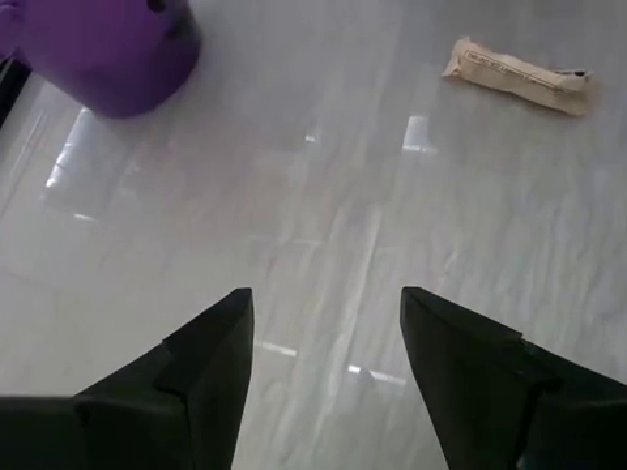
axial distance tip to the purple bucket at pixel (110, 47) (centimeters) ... 18.2
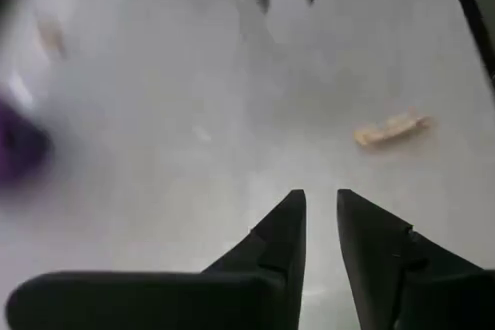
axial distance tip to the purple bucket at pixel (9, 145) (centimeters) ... 24.9
